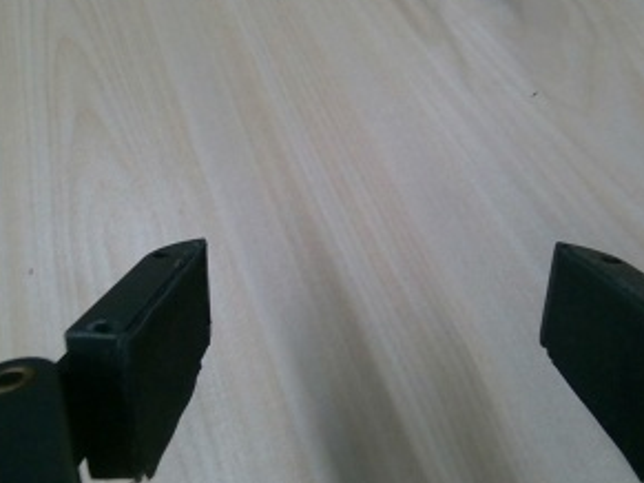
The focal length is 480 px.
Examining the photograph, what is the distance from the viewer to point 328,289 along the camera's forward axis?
0.494ft

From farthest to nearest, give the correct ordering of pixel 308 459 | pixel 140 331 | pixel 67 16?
pixel 67 16 > pixel 308 459 > pixel 140 331

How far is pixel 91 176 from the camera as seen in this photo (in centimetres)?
17.8

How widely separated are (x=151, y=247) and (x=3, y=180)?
0.070m

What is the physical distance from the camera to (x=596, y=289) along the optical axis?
0.081 m

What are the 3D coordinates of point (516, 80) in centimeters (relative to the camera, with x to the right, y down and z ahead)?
(7.0, -5.7, 16.9)

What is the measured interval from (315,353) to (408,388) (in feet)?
0.094

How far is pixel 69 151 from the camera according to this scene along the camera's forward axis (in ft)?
0.601

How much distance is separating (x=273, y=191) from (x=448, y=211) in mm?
59

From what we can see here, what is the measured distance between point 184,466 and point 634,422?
11.3 cm

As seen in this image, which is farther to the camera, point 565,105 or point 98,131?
point 98,131

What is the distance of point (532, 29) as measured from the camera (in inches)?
6.94

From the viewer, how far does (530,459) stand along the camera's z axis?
127 mm

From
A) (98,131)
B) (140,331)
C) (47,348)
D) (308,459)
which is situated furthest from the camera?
(98,131)

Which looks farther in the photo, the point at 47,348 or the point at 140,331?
the point at 47,348

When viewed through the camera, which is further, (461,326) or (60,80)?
(60,80)

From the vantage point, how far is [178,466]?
13.7cm

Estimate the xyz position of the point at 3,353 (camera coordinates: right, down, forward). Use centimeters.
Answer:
(-10.3, 3.6, 15.7)

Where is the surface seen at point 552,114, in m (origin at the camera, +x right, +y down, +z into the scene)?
(0.079, -0.044, 0.162)

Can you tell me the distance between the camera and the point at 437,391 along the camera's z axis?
136 mm

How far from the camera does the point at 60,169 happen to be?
0.594 feet

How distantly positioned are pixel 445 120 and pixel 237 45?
0.089m

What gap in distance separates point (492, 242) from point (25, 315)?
15.4cm
